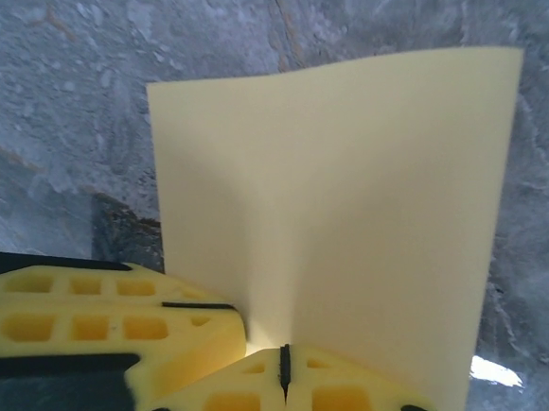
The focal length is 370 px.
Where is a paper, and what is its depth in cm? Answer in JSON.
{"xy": [330, 192], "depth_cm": 8.7}
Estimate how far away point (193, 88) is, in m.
0.098
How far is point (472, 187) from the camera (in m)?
0.075
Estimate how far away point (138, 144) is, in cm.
11.0
